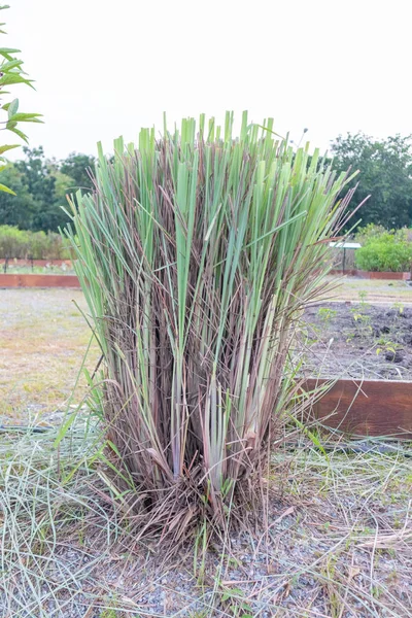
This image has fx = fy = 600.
**Question:** distance camera the clump of lemongrass
[1] 0.7m
[2] 0.2m
[3] 0.4m
[4] 1.3m
**Answer:** 4

**Question:** how long the clump of lemongrass in real life
[1] 0.9m
[2] 1.4m
[3] 2.3m
**Answer:** 1

